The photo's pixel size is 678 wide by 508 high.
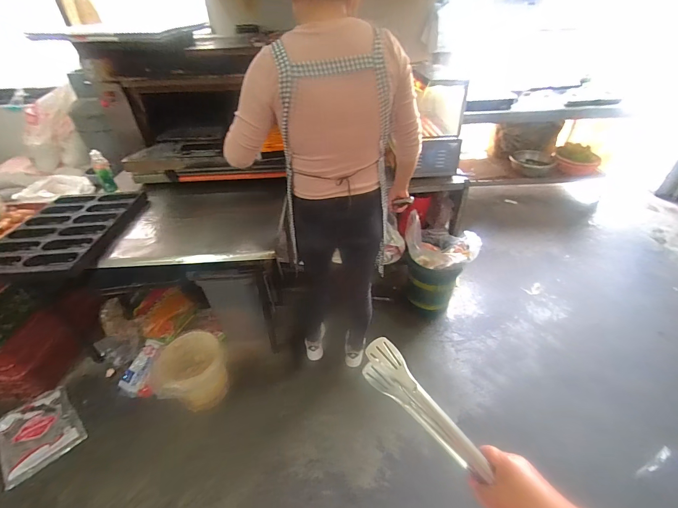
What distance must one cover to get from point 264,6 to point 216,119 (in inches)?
34.93

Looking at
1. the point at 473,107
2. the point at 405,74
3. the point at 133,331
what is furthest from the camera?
the point at 473,107

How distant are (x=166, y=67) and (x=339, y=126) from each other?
1047mm

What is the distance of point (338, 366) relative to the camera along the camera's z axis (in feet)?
5.227

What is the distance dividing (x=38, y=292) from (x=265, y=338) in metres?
1.080

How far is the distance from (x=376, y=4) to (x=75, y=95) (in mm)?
2127

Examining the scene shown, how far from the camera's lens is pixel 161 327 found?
5.721 ft

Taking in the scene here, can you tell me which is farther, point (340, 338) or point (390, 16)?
point (390, 16)

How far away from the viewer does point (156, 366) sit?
1.413 metres

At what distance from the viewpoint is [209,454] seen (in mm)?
1311

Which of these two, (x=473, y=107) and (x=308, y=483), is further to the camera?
(x=473, y=107)

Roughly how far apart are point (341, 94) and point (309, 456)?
1.352 metres

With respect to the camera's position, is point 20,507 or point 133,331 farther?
point 133,331

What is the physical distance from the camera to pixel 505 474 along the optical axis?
0.397 metres

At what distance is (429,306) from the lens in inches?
72.57

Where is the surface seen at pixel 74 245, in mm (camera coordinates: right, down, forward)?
(-1033, -34, 1249)

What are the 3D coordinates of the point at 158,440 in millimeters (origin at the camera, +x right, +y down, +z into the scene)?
(-775, 800, 1367)

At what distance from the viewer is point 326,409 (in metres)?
1.443

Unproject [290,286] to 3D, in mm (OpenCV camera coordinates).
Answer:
(-249, 171, 1652)

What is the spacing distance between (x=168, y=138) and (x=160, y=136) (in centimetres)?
3.8

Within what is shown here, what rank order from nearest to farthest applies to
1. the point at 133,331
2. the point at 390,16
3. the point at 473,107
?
1. the point at 133,331
2. the point at 390,16
3. the point at 473,107

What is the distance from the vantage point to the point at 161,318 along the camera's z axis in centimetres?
175.8

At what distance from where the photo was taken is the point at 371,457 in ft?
4.282
